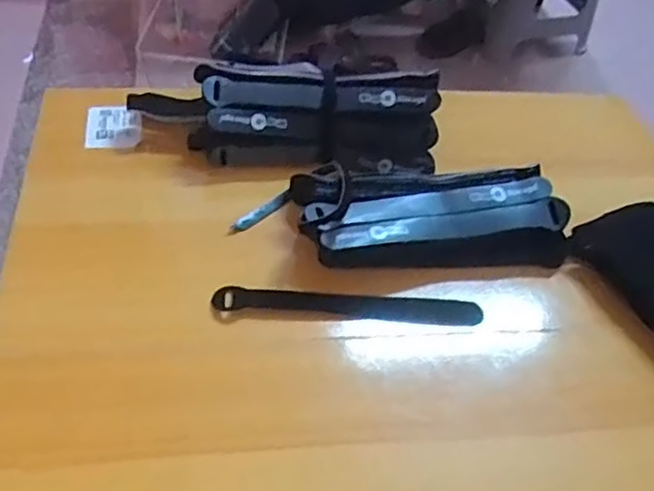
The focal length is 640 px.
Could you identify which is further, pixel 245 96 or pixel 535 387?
pixel 245 96

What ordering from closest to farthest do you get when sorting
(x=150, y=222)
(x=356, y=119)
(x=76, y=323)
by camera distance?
(x=76, y=323) → (x=150, y=222) → (x=356, y=119)

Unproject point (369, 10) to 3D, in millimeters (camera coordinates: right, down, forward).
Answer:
(105, -589, 1632)

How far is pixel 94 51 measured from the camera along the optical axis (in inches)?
60.85

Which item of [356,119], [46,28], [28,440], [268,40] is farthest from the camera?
[46,28]

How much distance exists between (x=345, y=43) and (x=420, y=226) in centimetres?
120.4

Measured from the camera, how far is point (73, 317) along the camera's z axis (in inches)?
16.81

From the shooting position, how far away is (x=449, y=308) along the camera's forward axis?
48.6 centimetres

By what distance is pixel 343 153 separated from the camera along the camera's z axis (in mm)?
563

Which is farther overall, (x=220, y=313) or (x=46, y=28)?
(x=46, y=28)

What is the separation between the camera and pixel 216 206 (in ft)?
1.722

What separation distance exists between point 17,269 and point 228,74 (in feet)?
0.799

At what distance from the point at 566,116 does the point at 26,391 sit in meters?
0.509

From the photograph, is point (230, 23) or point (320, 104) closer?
point (320, 104)

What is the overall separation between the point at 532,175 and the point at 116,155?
1.151 feet

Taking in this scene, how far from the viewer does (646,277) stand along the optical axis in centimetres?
52.1

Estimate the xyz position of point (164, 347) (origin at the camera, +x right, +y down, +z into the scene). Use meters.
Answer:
(-0.111, 0.070, 0.431)

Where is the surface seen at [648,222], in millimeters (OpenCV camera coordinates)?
(263, -19, 548)

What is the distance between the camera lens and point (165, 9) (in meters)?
1.517

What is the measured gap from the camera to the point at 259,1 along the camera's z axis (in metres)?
1.357

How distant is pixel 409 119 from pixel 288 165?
0.361 feet

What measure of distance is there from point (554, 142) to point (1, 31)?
6.502 feet

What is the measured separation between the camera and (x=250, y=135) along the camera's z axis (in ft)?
1.784
